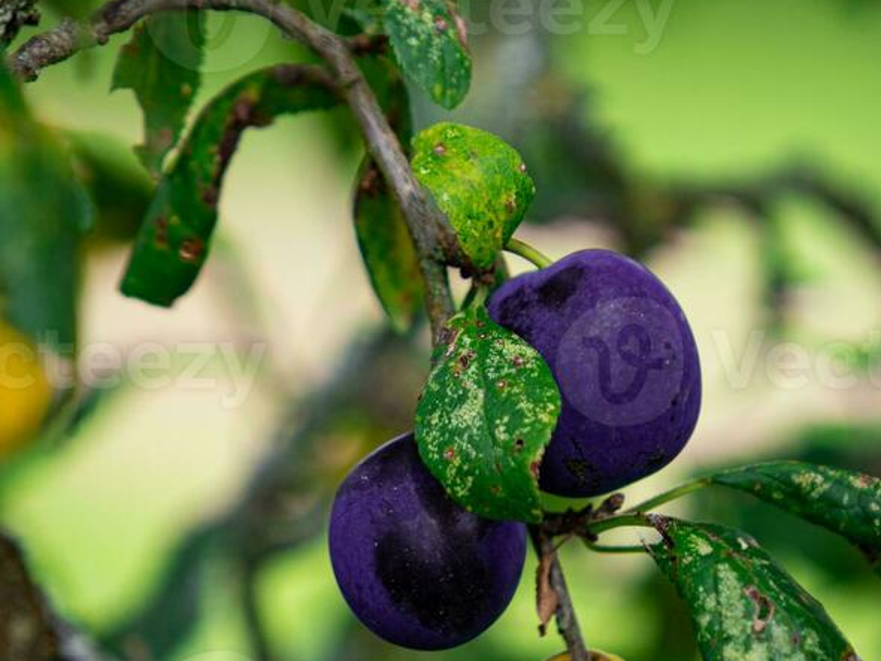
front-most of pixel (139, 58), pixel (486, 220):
Pixel (486, 220)
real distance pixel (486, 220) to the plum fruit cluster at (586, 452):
40 millimetres
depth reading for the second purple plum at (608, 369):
369 millimetres
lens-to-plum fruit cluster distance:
368 millimetres
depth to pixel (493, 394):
342 millimetres
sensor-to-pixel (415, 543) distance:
379 millimetres
